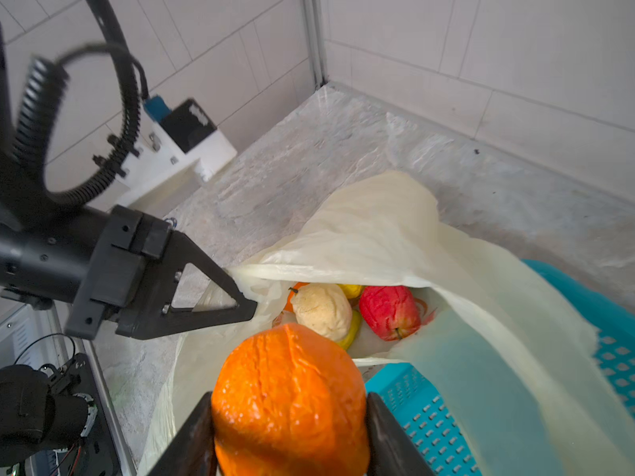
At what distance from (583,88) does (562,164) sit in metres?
0.10

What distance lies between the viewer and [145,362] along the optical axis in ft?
1.30

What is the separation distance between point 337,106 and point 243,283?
557 mm

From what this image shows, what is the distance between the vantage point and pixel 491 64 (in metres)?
0.44

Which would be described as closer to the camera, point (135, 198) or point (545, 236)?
point (135, 198)

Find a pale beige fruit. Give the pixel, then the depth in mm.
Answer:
[321, 308], 321 mm

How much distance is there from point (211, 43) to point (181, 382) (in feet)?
1.93

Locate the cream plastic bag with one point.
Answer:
[381,230]

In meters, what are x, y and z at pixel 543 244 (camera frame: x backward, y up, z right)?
(-0.395, -0.009, 0.310)

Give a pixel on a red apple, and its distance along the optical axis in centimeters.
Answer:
[389,310], 33.2 centimeters

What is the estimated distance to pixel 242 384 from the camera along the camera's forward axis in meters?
0.08

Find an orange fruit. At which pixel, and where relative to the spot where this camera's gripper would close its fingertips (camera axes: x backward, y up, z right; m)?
(289, 387), offset (0.016, 0.015, 0.001)

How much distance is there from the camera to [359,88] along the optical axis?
65.2 centimetres

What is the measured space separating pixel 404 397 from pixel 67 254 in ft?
1.09

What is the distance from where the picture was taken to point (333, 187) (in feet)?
1.69

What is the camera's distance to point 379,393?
0.796ft

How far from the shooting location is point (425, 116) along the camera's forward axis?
0.57 metres

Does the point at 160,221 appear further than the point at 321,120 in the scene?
No

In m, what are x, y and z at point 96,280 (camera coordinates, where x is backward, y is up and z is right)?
(-0.129, -0.021, -0.115)

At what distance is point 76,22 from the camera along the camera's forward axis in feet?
1.28

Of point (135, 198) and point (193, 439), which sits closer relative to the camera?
point (193, 439)
